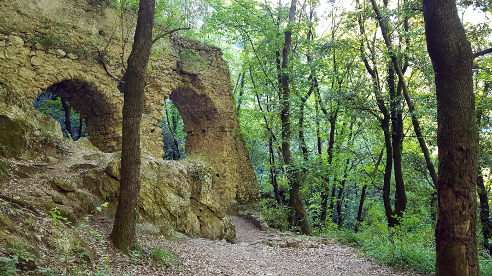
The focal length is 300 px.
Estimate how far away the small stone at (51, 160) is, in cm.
619.1
